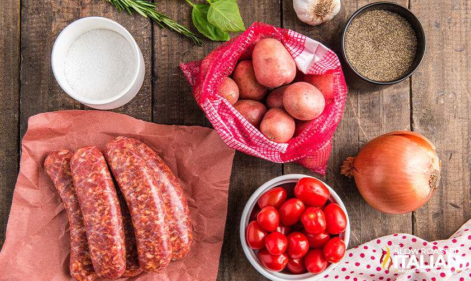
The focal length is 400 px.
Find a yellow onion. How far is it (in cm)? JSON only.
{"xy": [396, 171], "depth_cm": 45.2}
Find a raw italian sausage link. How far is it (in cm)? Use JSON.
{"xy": [142, 203], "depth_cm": 41.9}
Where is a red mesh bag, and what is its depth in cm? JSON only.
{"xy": [241, 128], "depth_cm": 44.1}
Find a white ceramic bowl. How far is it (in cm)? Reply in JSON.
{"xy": [66, 44], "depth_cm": 45.1}
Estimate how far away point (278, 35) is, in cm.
44.9
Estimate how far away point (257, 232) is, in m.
0.434
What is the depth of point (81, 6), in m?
0.496
